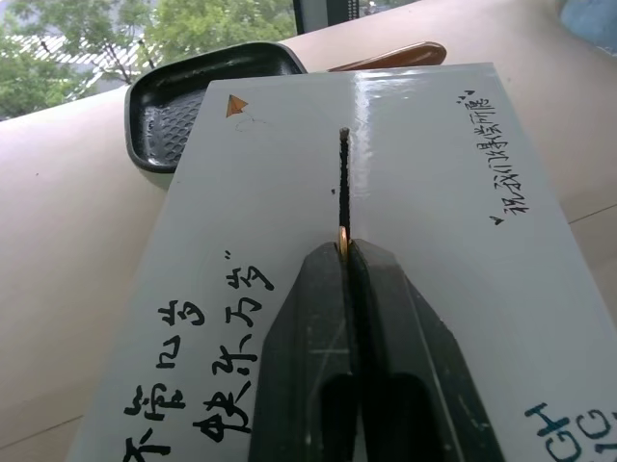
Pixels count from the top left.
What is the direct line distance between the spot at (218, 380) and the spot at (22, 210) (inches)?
Estimated: 13.5in.
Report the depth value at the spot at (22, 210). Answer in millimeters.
Depth: 332mm.
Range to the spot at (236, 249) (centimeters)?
Roughly 10.6cm from the viewpoint.
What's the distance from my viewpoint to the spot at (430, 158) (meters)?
It's roughly 0.124m from the lens.
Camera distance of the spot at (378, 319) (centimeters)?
6.8cm.
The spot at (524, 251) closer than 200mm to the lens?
Yes.
